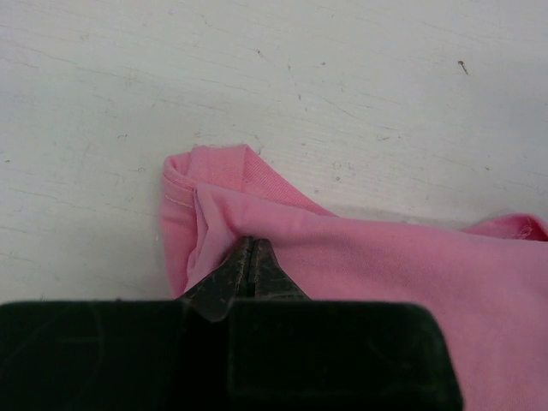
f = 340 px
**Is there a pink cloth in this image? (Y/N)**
Y.

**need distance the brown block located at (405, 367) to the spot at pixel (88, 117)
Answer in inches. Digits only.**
Brown block not visible.

